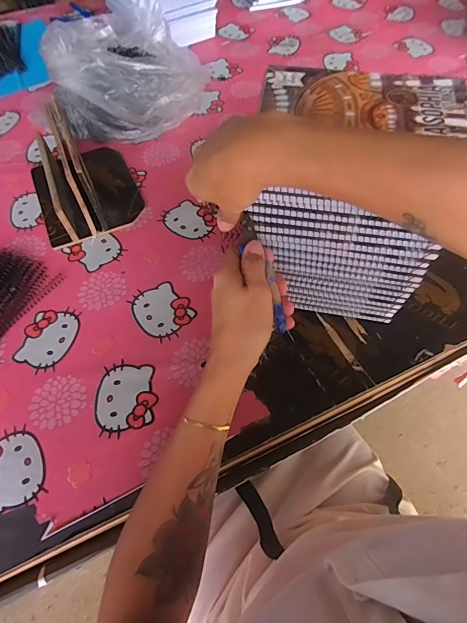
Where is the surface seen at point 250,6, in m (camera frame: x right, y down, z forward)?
(0.044, -0.802, 0.994)

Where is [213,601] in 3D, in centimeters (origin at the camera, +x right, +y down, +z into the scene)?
(-2.5, 35.6, 47.4)

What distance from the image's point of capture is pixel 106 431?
443mm

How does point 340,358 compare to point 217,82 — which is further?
point 217,82

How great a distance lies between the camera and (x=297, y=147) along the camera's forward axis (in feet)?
0.835

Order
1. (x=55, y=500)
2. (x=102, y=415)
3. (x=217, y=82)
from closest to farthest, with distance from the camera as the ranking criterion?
(x=55, y=500) < (x=102, y=415) < (x=217, y=82)

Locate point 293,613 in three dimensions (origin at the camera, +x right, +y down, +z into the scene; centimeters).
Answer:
(3.6, 18.2, 23.5)

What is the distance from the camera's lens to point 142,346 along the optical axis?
0.496 metres

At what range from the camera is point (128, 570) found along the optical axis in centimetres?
29.7

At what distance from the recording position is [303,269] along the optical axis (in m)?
0.441

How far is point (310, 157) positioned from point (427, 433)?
133.4cm

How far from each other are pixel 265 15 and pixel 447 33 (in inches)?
17.39

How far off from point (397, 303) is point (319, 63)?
65.0 centimetres

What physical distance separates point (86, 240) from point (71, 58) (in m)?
0.324

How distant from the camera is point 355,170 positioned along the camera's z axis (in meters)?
0.251

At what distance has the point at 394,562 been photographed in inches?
9.74

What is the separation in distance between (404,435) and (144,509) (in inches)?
47.78

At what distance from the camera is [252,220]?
392 millimetres

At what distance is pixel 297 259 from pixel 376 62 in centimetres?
67.6

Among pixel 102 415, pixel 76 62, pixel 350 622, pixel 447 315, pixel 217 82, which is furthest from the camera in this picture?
pixel 217 82

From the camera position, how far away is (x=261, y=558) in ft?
1.492

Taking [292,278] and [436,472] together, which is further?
[436,472]
